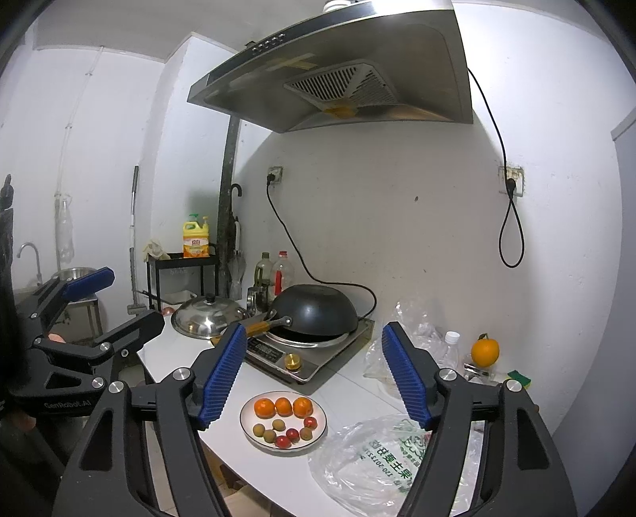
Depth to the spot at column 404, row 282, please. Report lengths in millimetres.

Around 820 millimetres.

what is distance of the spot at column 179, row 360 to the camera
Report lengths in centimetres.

Around 59.1 centimetres.

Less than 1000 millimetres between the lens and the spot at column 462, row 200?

Yes.

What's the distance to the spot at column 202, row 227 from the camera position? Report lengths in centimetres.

Around 117.1 centimetres.

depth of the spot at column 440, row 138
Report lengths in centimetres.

Around 69.8 centimetres.

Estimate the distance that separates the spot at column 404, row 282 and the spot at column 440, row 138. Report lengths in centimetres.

Around 52.6 centimetres.

